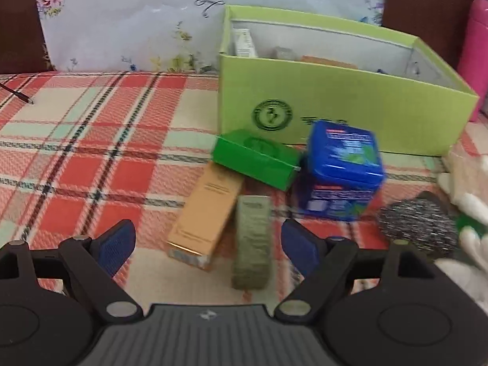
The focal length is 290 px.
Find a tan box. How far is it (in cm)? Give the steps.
Location: (207, 212)
Edges: (183, 205), (227, 225)
Span in pixels = √((227 - 183)² + (225 - 205)²) = 48 px
True span ≈ 3.2 cm
Distance from the camera = focal length × true span / span in pixels = 290 × 3.2 / 48 = 19.3 cm
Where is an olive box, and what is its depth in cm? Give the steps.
Location: (252, 240)
Edges: (235, 241), (273, 243)
Span in pixels = √((273 - 235)² + (243 - 241)²) = 38 px
True span ≈ 2.4 cm
Distance from the camera = focal length × true span / span in pixels = 290 × 2.4 / 38 = 18.3 cm
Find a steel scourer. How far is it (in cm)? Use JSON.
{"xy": [417, 226], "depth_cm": 17.1}
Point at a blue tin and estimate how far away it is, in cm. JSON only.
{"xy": [342, 177], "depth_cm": 18.3}
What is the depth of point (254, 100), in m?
0.246
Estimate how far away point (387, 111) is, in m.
0.235
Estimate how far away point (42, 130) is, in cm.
28.7
